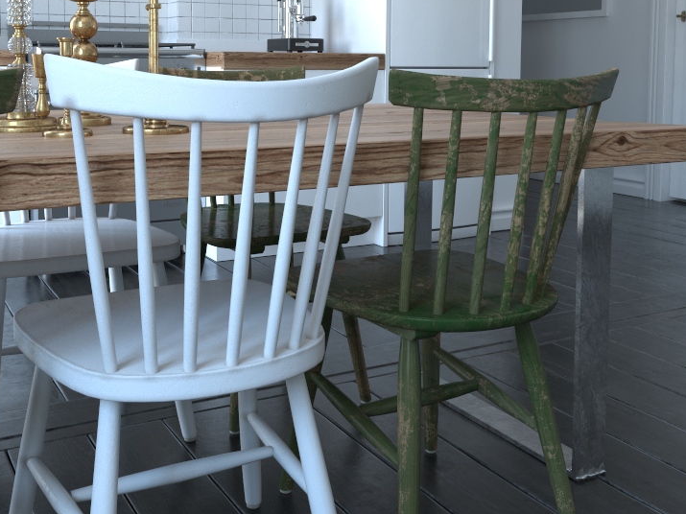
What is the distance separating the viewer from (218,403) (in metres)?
2.14

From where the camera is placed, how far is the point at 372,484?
5.81 feet

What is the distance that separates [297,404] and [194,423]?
72 centimetres

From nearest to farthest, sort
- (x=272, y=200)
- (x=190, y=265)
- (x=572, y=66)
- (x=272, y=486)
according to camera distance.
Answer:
(x=190, y=265)
(x=272, y=486)
(x=272, y=200)
(x=572, y=66)

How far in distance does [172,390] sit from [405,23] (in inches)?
115

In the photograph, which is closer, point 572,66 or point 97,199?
point 97,199

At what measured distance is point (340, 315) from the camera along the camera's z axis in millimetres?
2861

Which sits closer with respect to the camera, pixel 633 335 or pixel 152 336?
pixel 152 336

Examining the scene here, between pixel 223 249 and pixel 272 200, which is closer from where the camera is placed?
pixel 272 200

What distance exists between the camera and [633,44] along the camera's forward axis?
17.4 ft

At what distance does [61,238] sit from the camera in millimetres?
1870

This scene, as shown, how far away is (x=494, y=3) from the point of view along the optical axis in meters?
3.95

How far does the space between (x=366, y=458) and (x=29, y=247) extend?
839 millimetres

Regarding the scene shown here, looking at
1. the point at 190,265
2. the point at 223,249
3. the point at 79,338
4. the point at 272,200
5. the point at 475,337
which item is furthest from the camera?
the point at 223,249

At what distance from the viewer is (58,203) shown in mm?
1017

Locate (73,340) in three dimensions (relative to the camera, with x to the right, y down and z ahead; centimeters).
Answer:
(-38, 12, 121)

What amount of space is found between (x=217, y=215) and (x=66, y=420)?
0.60 meters

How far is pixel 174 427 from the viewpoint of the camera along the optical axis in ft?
6.57

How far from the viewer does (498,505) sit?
1709 mm

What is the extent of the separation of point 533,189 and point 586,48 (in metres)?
1.02

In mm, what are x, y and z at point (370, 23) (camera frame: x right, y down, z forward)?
(131, -1065, 3777)

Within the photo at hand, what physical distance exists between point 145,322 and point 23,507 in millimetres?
545

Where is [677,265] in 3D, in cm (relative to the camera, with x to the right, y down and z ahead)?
(139, 3, 365)
